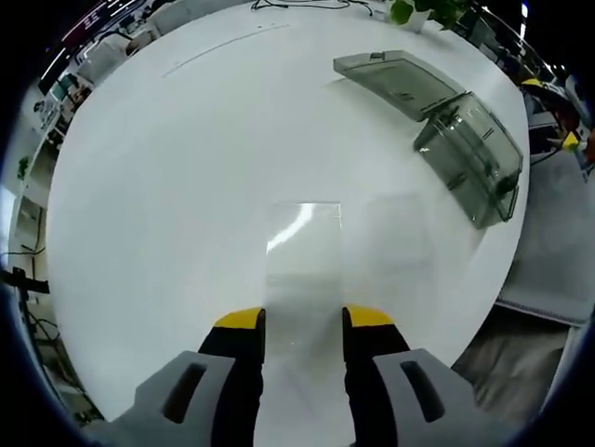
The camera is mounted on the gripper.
Q: How far is the surface at (446,300) from where the picture was taken? (Unit: centimetres) Reply in plain English.
A: The estimated depth of the surface at (446,300) from the camera is 12.3 centimeters.
Q: Can you tell if the divider located at (303,242) is more than 23 centimeters away from the camera?
A: No
Q: between the surface at (258,94) and the surface at (271,371) which is further from camera
Reply in plain English.
A: Of the surface at (258,94) and the surface at (271,371), the one farther from the camera is the surface at (258,94).
Q: Along the viewing direction, how far away is the surface at (316,259)? (Unit: centimetres) Reply in plain English.
A: Measured from the camera, the surface at (316,259) is 13.4 centimeters away.
Q: Tell me how far into the scene the surface at (168,308) sits, measured from the camera. (Unit: centimetres) Reply in plain English.
A: The surface at (168,308) has a depth from the camera of 12.0 centimeters.
Q: I'd like the distance from the camera to the surface at (359,271). (Unit: centimetres) Reply in plain English.
A: The surface at (359,271) sits 13.1 centimeters from the camera.
Q: If I'm looking through this camera, how far away is the surface at (332,386)? (Unit: centimetres) Reply in plain English.
A: From where the picture was taken, the surface at (332,386) is about 10.7 centimeters away.
Q: From the divider located at (303,242), how far is the surface at (359,271)? (Unit: centimetres) Reply in plain English.
A: Going straight from the divider located at (303,242) to the surface at (359,271) covers 4.5 centimeters.
